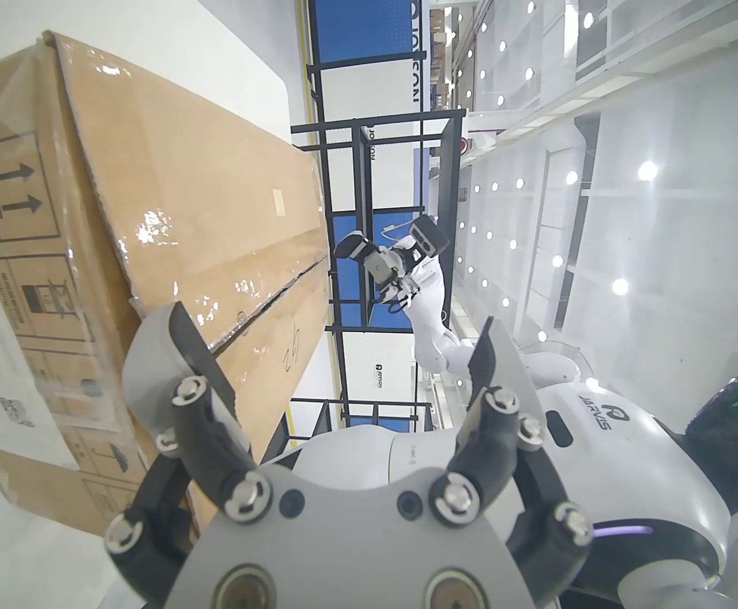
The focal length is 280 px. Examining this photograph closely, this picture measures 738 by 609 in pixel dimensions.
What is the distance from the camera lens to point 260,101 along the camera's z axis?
1.739ft

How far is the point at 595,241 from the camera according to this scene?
3.96 m

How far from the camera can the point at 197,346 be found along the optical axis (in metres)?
0.09

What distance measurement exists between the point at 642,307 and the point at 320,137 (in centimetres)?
451.6

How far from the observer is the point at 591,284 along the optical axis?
4.03 m

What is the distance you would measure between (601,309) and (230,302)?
5.30m

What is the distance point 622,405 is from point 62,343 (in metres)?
0.58

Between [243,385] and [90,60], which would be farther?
[243,385]

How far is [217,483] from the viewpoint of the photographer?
0.06 meters

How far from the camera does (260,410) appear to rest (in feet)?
0.65

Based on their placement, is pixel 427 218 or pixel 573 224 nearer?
pixel 427 218

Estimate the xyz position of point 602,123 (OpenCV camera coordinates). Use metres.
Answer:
(3.654, -2.712, 3.706)

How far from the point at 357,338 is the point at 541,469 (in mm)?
3483

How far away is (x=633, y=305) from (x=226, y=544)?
517.6 cm

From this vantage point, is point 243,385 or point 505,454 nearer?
point 505,454

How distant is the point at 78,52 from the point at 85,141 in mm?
30

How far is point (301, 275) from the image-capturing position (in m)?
0.30

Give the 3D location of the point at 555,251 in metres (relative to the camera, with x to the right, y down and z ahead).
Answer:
(3.299, -0.938, 4.372)

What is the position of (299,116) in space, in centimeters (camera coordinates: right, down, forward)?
(-49.2, -178.0, 249.5)

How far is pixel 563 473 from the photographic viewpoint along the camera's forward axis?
0.33 meters

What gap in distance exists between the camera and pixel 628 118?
3383 mm

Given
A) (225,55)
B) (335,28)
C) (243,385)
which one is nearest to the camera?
(243,385)

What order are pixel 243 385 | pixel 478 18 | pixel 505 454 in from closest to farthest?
pixel 505 454 → pixel 243 385 → pixel 478 18
